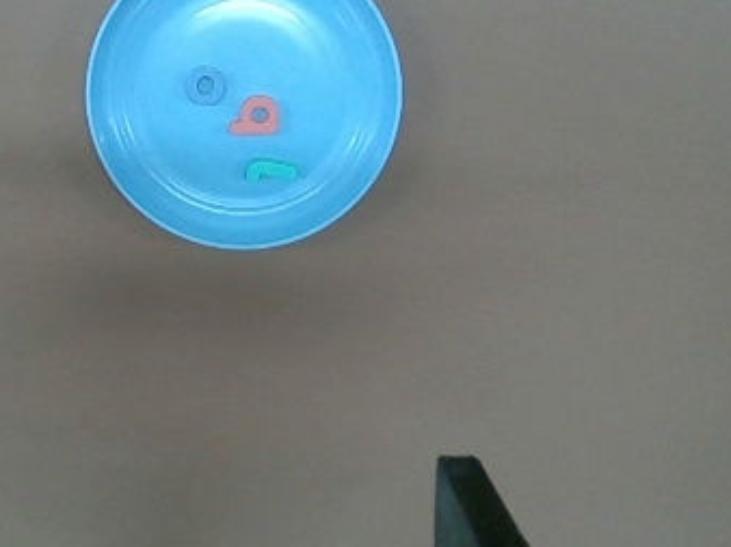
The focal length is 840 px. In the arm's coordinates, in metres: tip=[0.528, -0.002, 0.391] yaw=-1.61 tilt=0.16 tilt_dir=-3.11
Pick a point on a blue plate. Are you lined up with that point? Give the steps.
Blue plate: pixel (245, 72)
Spot straight below the gripper: (220, 108)
Gap right in the picture ≈ 0.017 m
Gap up in the picture ≈ 0.023 m
Picture right, in the arm's axes = (cos(yaw), sin(yaw)) = (cos(-1.61), sin(-1.61)) = (-0.039, -0.999)
Picture up, in the arm's axes = (-sin(yaw), cos(yaw)) = (0.999, -0.039)
Move = gap right × picture right + gap up × picture up = 0.017 × (-0.039, -0.999) + 0.023 × (0.999, -0.039) = (0.022, -0.018) m
New position = tip + move = (0.528, -0.002) + (0.022, -0.018) = (0.550, -0.020) m
Length of the move = √(0.022² + (-0.018)²) = 0.028 m
Lined up (within 0.02 m)? 0.028 ≥ 0.02, so no
